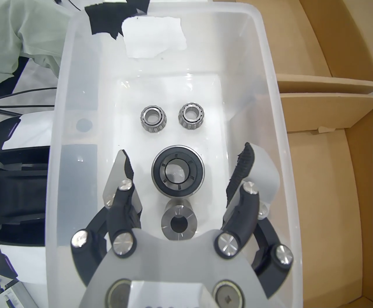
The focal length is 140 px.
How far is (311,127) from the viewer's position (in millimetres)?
197

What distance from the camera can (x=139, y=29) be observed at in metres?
0.150

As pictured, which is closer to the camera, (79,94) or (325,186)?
(79,94)

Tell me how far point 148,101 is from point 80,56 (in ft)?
0.321

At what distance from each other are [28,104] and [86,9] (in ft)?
3.548

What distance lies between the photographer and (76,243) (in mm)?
68

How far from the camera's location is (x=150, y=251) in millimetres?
57

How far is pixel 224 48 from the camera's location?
0.585ft

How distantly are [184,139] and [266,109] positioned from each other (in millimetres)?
114

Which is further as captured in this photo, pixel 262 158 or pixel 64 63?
pixel 64 63

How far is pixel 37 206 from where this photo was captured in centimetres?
42.5

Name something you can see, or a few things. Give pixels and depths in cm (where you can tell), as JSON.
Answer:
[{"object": "steel sleeve", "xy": [179, 223], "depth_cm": 14.4}, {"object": "large black-sealed bearing", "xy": [178, 174]}, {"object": "clear plastic bin", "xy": [262, 57]}]

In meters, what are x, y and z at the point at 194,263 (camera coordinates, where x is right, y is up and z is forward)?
(0.005, -0.045, 0.053)

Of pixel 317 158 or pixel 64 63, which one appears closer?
pixel 64 63

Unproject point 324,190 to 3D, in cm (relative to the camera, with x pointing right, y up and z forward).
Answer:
(21.7, -6.4, 19.6)

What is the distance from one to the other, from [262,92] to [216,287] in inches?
5.74

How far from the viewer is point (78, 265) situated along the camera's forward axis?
61mm

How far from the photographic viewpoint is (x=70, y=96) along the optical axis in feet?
0.405
